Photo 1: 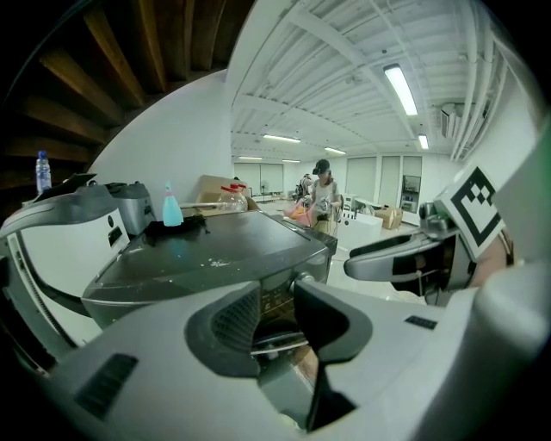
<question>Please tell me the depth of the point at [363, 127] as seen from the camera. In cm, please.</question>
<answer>270.5 cm</answer>
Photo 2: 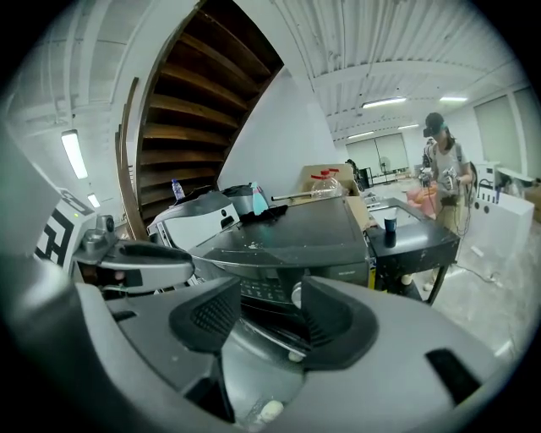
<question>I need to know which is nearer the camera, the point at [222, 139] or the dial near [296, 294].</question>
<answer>the dial near [296, 294]</answer>
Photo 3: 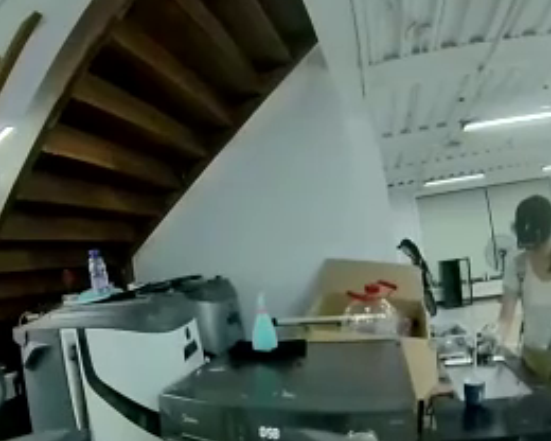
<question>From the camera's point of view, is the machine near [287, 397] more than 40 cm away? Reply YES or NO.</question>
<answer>YES</answer>
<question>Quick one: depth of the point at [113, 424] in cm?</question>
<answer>81.5 cm</answer>
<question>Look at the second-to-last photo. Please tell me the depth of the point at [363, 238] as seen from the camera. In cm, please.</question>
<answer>21.1 cm</answer>
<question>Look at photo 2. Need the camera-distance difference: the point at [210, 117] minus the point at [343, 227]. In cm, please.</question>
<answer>84.5 cm</answer>
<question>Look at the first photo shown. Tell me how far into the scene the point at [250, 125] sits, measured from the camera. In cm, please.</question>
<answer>308.1 cm</answer>
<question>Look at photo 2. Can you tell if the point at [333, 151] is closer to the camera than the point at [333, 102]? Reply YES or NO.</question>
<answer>YES</answer>
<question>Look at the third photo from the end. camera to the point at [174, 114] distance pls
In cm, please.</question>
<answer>95.1 cm</answer>
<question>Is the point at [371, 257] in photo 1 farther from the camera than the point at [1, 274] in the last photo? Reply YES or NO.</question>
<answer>NO</answer>
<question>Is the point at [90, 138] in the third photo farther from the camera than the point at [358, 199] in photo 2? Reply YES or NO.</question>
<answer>YES</answer>
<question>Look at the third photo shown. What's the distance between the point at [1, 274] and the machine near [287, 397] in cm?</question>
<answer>186.2 cm</answer>
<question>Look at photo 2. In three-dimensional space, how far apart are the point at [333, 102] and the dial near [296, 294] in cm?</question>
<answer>386.7 cm</answer>
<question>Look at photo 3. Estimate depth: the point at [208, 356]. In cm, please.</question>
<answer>150.3 cm</answer>
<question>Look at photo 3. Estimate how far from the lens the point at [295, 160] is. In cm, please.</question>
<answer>216.0 cm</answer>
